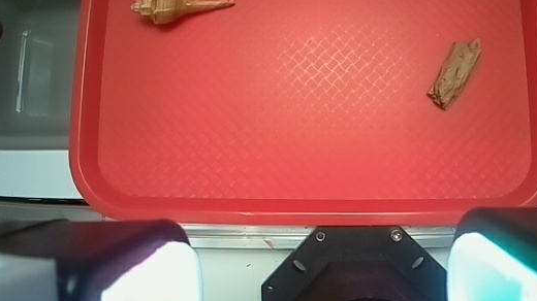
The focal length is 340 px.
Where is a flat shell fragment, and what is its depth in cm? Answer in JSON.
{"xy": [454, 72], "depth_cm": 28.7}
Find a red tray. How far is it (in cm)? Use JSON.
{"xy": [308, 212], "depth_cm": 27.6}
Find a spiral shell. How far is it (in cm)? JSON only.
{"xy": [176, 4], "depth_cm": 29.0}
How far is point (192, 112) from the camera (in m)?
0.298
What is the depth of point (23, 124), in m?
0.315
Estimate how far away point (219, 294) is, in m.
0.287
